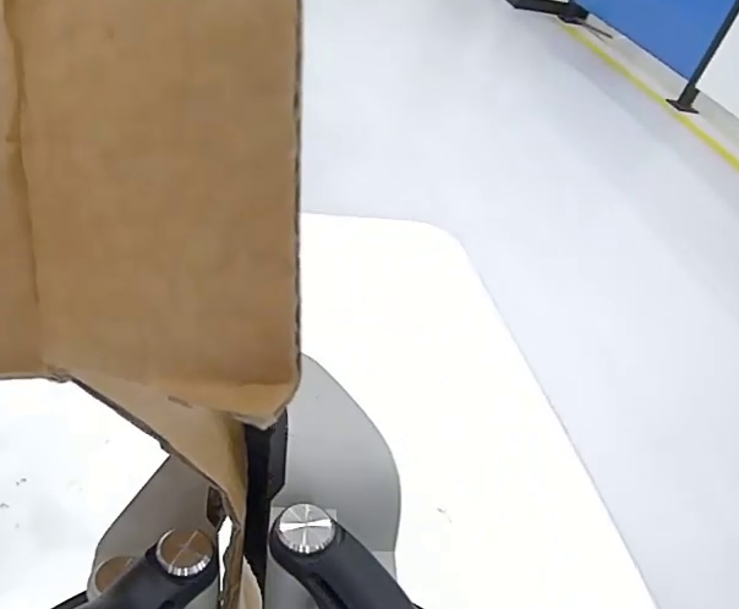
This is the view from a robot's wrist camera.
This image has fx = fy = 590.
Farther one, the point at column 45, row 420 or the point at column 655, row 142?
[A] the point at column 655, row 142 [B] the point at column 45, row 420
A
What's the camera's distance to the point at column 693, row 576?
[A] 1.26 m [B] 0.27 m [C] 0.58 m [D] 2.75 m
A
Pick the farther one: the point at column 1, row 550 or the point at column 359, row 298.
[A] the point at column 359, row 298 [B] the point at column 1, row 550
A
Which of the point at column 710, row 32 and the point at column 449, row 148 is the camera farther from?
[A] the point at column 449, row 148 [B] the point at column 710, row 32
B
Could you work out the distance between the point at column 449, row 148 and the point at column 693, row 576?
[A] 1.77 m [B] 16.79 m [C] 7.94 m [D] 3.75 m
A
